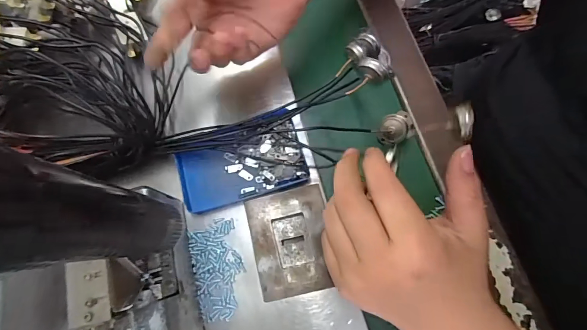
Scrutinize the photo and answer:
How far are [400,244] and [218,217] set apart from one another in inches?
6.41

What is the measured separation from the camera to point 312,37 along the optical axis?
39.9 cm

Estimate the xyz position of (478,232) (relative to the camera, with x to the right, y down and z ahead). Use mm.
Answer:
(108, 40, 217)

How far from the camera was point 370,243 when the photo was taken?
20.6 centimetres

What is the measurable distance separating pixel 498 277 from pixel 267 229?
0.198 metres

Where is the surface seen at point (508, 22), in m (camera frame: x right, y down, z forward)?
(0.525, -0.356, 0.878)

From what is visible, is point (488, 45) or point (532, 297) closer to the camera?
point (532, 297)

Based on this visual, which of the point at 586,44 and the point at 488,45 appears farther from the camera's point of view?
the point at 488,45

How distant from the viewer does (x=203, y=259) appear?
0.290 m

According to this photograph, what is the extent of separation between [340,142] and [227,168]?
0.377 feet

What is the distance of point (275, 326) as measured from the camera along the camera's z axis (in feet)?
0.918

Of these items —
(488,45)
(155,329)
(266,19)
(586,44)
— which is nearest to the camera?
(155,329)

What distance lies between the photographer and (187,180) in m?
0.301

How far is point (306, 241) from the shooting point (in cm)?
27.6

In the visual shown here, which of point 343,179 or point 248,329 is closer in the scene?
point 343,179

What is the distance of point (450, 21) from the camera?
901mm

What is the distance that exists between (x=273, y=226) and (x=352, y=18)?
259mm

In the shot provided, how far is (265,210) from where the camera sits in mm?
276

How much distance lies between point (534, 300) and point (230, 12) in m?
0.338

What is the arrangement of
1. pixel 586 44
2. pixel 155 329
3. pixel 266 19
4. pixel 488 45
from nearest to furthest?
pixel 155 329
pixel 266 19
pixel 586 44
pixel 488 45

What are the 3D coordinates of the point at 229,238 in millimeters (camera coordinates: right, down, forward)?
(-58, 64, 295)

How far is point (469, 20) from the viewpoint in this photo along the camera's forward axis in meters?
0.917

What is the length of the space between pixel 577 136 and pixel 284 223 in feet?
0.803
